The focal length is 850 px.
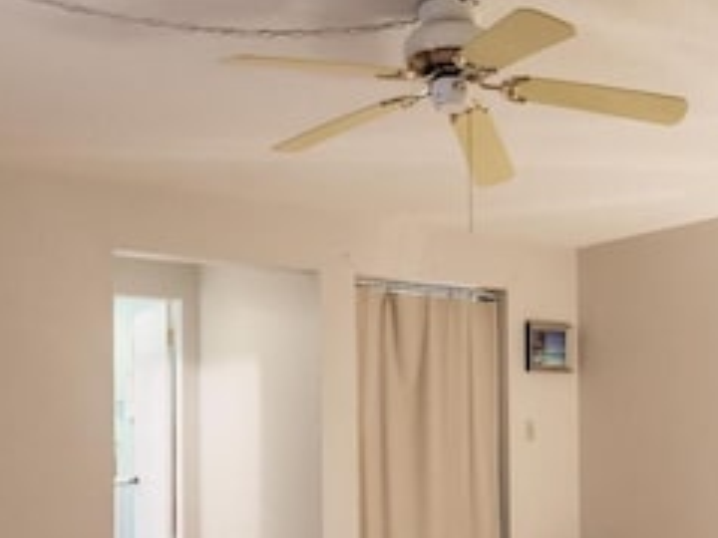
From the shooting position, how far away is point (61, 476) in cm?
346

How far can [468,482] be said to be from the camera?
4.39 metres

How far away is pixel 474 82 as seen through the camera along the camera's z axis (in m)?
1.99

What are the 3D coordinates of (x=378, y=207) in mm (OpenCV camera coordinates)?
(117, -263, 4083)

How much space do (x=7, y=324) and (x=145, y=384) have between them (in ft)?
8.12

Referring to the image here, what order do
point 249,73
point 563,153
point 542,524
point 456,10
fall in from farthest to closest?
point 542,524 → point 563,153 → point 249,73 → point 456,10

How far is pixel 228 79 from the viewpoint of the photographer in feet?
8.49

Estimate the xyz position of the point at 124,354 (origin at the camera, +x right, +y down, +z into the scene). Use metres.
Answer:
(-1.60, 0.64, 6.31)

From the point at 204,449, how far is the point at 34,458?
1897mm

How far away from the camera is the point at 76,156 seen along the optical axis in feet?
11.1

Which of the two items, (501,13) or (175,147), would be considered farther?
(175,147)

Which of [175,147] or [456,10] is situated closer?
[456,10]

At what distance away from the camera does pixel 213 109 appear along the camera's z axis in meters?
2.84

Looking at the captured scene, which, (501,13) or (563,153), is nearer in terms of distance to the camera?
(501,13)

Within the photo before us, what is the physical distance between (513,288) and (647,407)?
0.98 metres

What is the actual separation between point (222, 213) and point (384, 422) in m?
1.27

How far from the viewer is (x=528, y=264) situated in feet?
15.5

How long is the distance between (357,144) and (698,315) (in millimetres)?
2030

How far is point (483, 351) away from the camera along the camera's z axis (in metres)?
4.55

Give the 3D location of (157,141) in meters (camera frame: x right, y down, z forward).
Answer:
(-0.67, -0.41, 3.20)

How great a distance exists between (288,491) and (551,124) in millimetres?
2331

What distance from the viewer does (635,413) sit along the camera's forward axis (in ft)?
14.4

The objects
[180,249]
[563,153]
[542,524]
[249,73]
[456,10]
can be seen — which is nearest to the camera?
[456,10]
